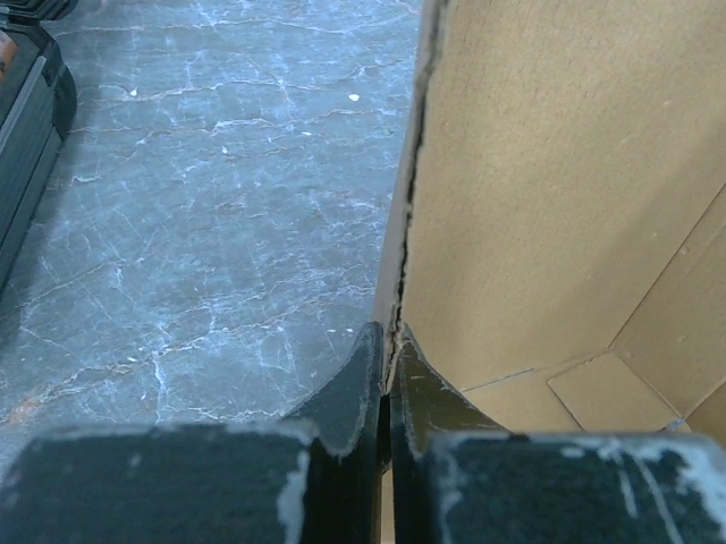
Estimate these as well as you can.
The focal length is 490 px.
1. Where along the depth axis is the surface at 178,363, counting from the camera, in cm? Leave out the unit.
27.3
2. Less than 50 cm from the camera: is that where the surface at 245,154 is? Yes or no?
Yes.
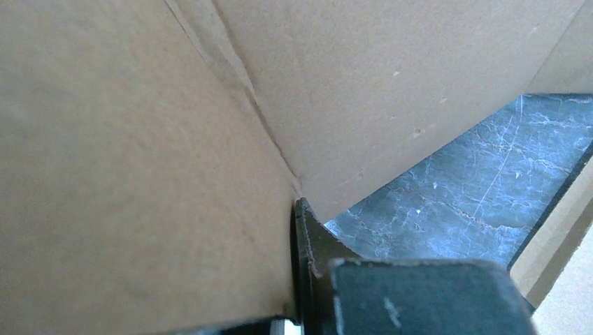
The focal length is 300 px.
3. Where along the depth axis is the surface at 463,139, counting from the camera, in cm? Leave out the unit.
23.8
4. Less than 30 cm from the camera: is that where the surface at 546,180 is? Yes or no?
Yes.
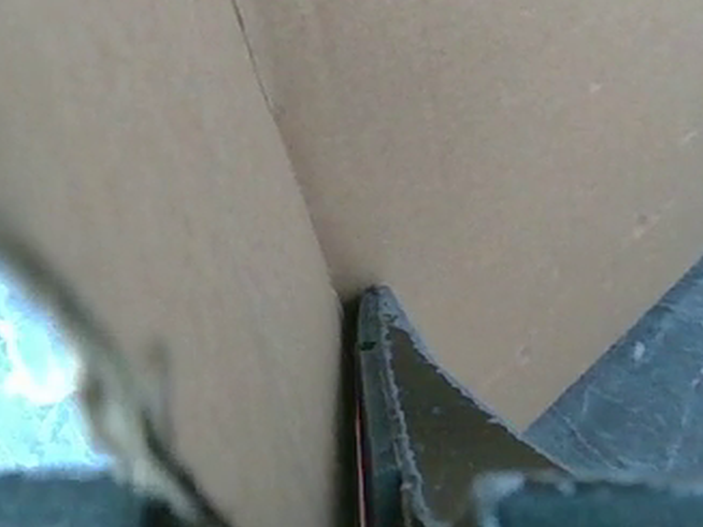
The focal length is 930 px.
5. Where along the depth axis is the surface at 667,502, counting from the camera, in cm? Leave out the unit.
3.4
6. Less than 20 cm from the camera: is that where the surface at 327,39 is? Yes or no?
Yes.
